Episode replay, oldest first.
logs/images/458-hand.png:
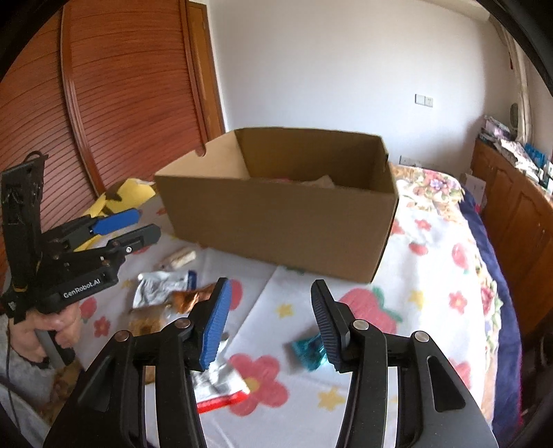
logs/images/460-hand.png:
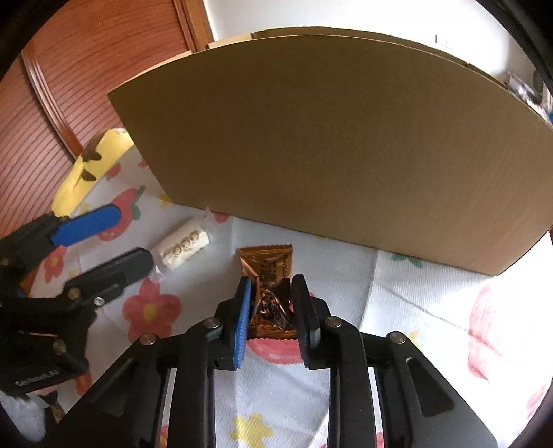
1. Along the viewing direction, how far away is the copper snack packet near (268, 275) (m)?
0.120
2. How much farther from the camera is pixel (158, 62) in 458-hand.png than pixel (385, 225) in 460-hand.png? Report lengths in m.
0.536
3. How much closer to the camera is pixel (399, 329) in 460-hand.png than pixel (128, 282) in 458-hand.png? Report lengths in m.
0.160
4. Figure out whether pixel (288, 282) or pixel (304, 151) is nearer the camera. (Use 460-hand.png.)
pixel (304, 151)
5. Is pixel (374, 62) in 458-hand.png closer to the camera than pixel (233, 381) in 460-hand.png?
No
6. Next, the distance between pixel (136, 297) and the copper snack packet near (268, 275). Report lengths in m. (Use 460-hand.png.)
0.104
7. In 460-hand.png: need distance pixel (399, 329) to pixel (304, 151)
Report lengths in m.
0.110
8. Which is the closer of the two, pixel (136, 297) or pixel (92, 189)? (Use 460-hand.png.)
pixel (136, 297)
